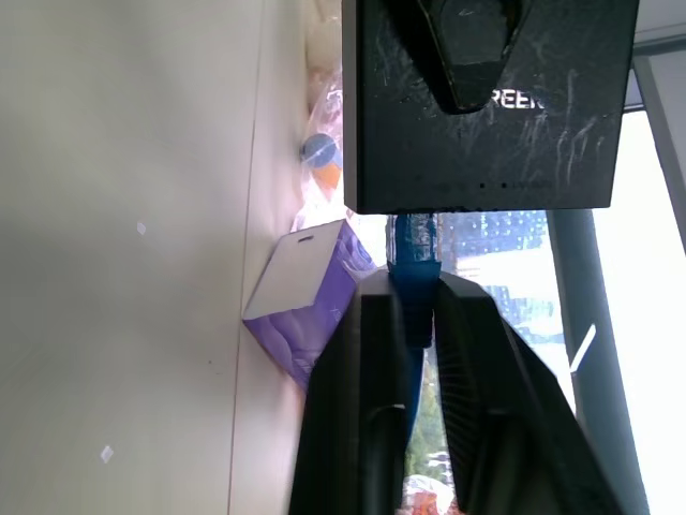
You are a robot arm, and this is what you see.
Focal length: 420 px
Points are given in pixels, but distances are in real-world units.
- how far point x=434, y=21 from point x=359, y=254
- Around 26.3 centimeters, point to point.
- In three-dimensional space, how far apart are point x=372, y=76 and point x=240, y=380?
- roughly 24.9 centimeters
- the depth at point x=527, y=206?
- 7.9 centimeters or so.
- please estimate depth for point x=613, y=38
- I'd estimate 7.3 centimeters.
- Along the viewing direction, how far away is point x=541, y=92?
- Looks like 7.3 centimeters.
